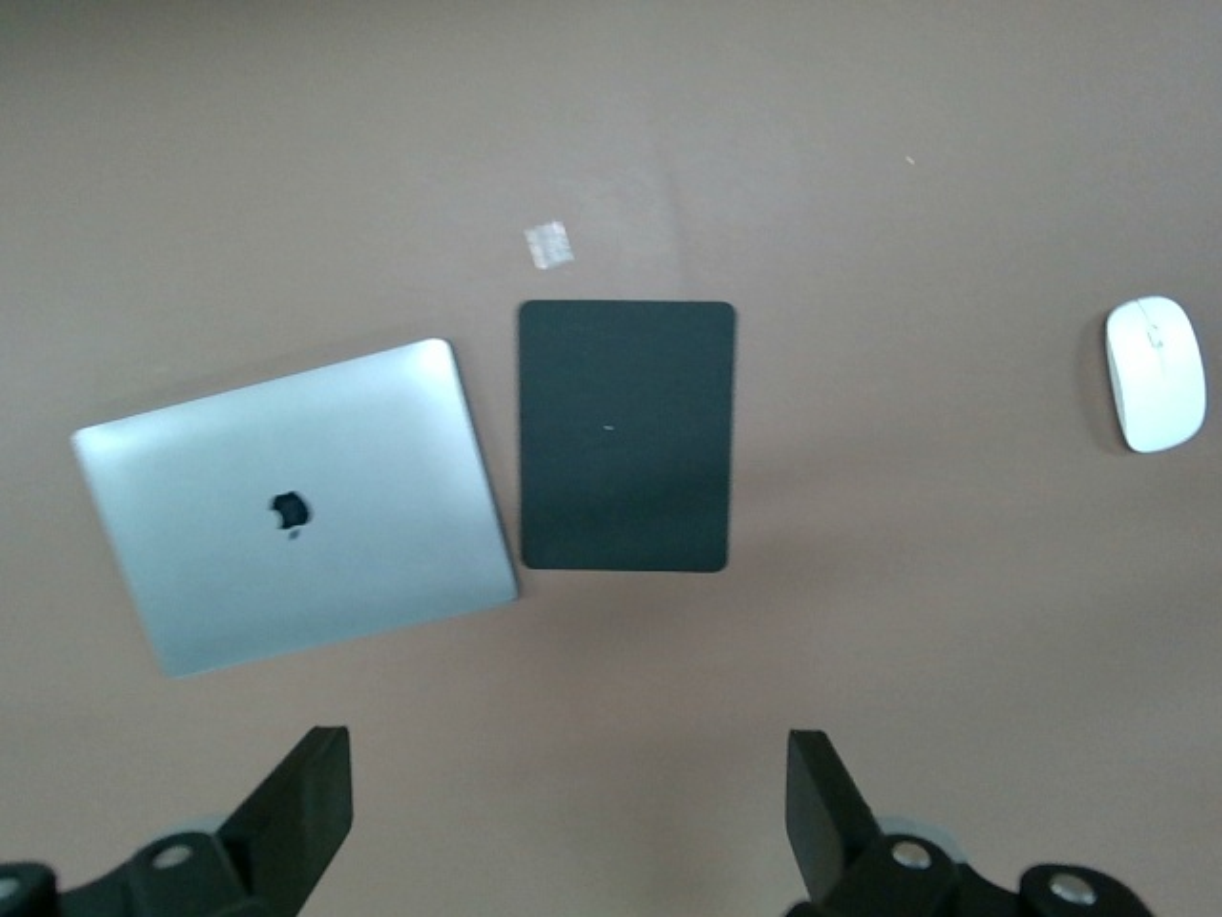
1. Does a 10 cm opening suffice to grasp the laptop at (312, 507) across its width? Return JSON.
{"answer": false}
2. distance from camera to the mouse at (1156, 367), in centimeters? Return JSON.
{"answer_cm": 53.2}
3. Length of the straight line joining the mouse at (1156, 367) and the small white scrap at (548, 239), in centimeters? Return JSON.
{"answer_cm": 45.0}
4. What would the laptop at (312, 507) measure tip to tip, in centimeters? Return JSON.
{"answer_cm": 30.3}
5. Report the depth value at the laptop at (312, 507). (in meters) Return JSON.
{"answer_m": 0.562}
